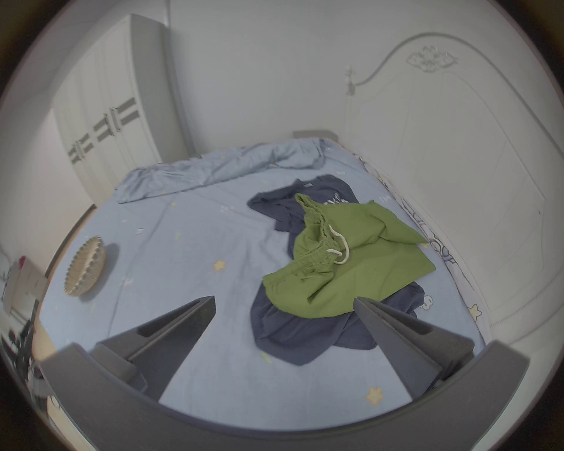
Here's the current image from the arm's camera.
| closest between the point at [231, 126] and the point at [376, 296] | the point at [376, 296] |
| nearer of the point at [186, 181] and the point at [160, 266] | the point at [160, 266] |
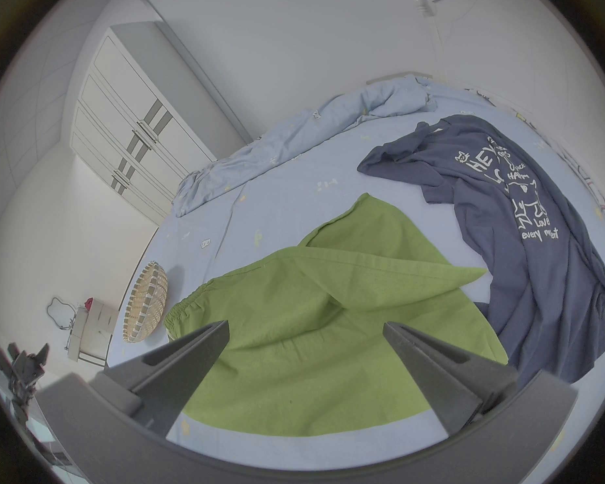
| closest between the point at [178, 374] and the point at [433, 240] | the point at [178, 374] |
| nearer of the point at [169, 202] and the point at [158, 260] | the point at [158, 260] |
